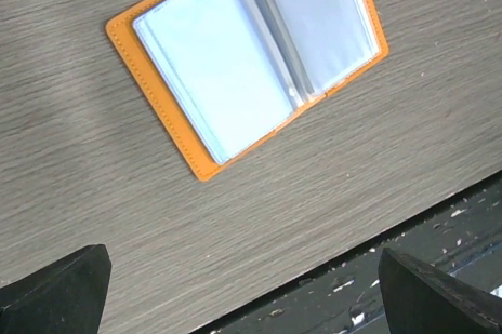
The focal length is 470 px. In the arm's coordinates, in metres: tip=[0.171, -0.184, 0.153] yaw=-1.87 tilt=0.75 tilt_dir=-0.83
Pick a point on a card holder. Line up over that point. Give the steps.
Card holder: pixel (249, 40)
Going straight down, the gripper lands at: (141, 178)
Offset right in the image: about 0.065 m
Offset up in the image: about 0.079 m
Image right, in the arm's axes = (cos(yaw), sin(yaw)) = (cos(-1.87), sin(-1.87)) = (-0.295, -0.956)
Image up, in the arm's axes = (-sin(yaw), cos(yaw)) = (0.956, -0.295)
Move = offset right * image right + offset up * image up = 0.065 * (-0.295, -0.956) + 0.079 * (0.956, -0.295) = (0.056, -0.085) m
Goal = tip + move = (0.171, -0.184) + (0.056, -0.085) = (0.227, -0.269) m
Distance to move = sqrt(0.056^2 + (-0.085)^2) = 0.102 m
Lined up already (within 0.02 m)? 0.102 >= 0.02, so no
